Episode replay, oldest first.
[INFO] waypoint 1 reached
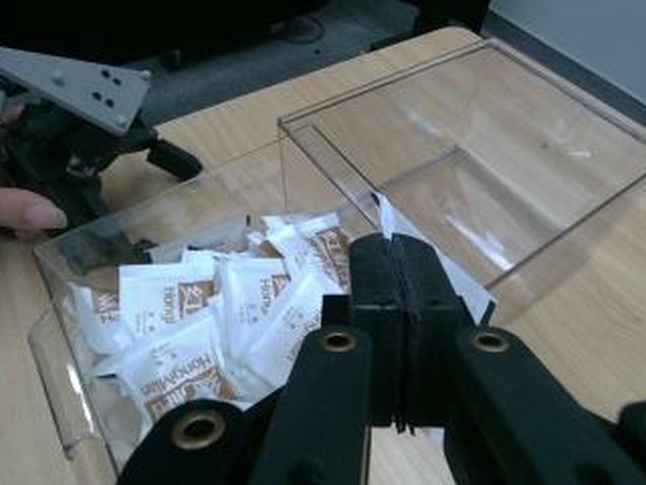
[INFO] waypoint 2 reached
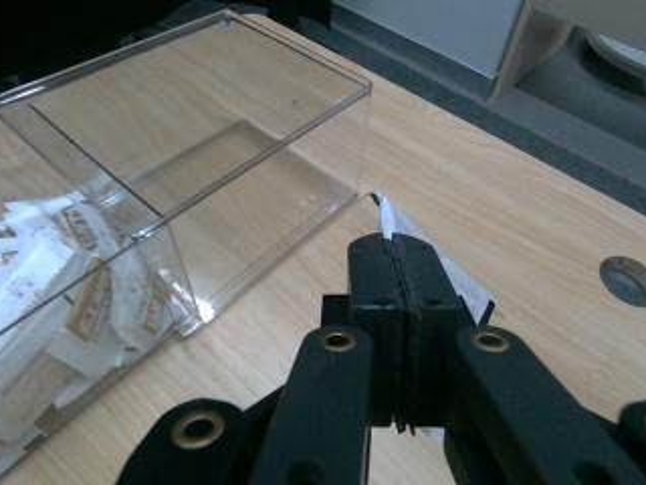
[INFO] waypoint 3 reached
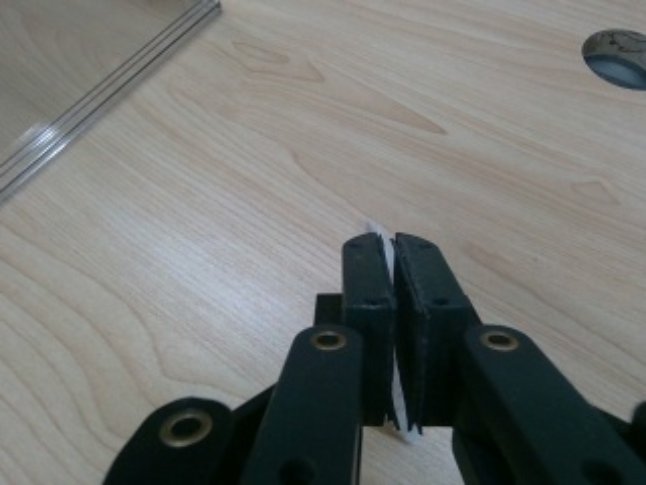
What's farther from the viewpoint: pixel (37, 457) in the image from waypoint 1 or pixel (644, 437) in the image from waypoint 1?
I think pixel (37, 457) in the image from waypoint 1.
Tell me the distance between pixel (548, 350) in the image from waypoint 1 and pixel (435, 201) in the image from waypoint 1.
I get 0.149 metres.
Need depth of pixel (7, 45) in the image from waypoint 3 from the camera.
0.262 metres, roughly.
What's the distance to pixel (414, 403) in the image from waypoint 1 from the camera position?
Estimated at 0.079 metres.
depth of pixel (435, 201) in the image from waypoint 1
Depth: 0.374 metres.
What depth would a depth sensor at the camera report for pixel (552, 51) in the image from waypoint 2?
Its depth is about 1.697 metres.
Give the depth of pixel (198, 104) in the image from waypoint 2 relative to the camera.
Somewhere near 0.398 metres.
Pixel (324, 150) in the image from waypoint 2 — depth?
Pixel (324, 150) in the image from waypoint 2 sits about 0.300 metres away.
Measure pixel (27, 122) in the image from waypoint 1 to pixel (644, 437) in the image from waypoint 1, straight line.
I'd say 0.305 metres.
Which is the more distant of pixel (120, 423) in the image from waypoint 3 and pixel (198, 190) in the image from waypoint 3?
Pixel (198, 190) in the image from waypoint 3 is deeper.
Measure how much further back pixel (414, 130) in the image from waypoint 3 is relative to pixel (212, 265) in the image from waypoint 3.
by 0.029 metres
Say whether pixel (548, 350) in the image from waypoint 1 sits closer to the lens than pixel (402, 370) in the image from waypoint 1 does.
no
